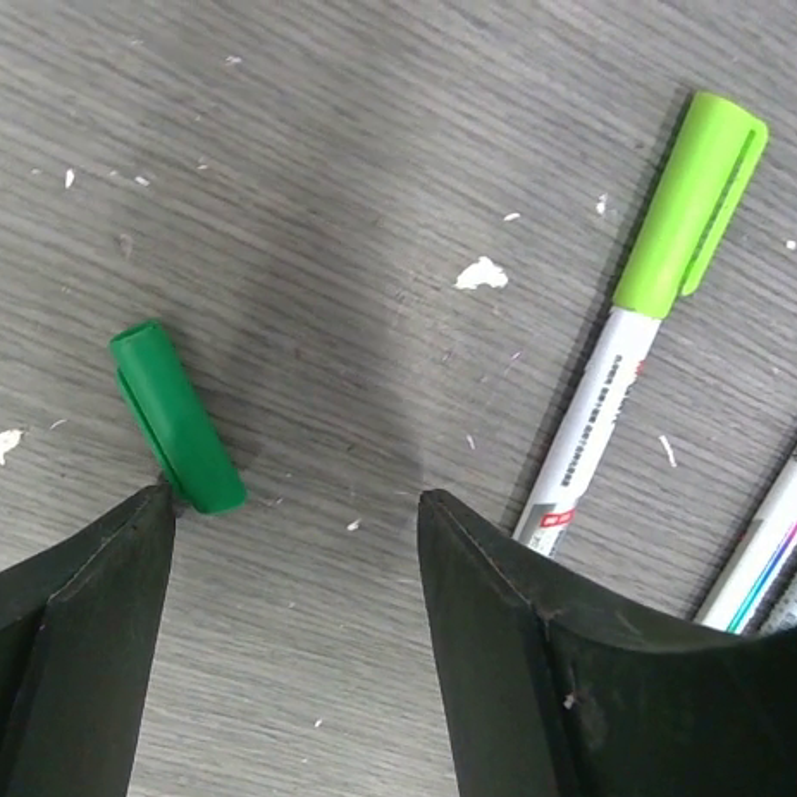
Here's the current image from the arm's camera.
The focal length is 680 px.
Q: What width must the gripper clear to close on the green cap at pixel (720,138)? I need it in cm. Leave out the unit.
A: 1.4
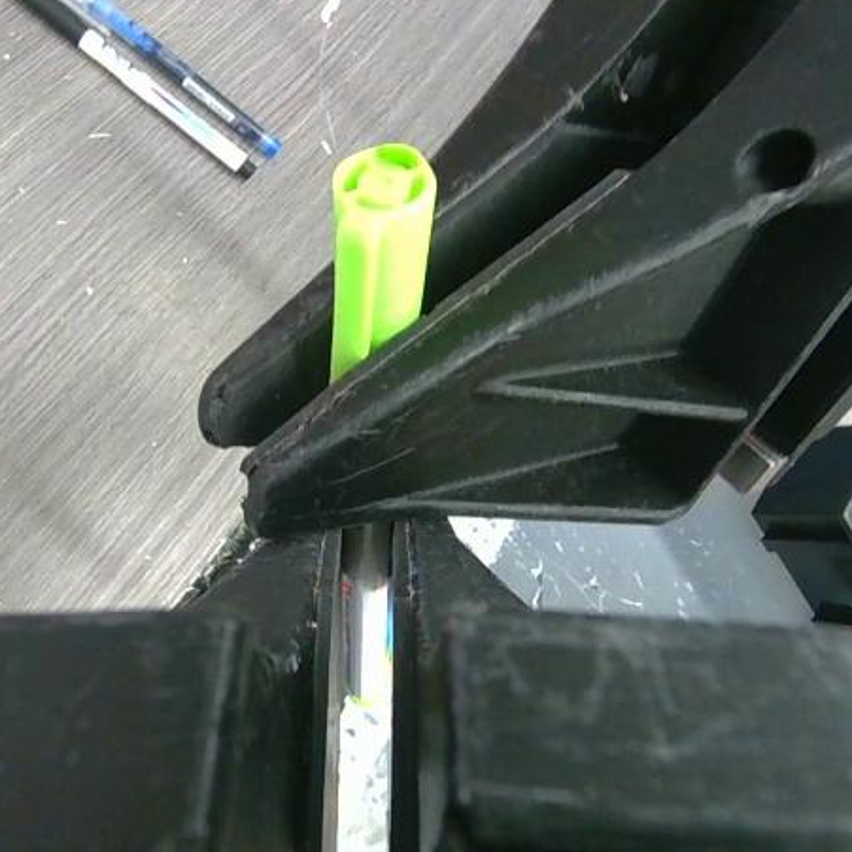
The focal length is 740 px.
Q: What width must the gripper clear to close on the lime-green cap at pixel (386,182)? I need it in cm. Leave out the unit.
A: 1.1
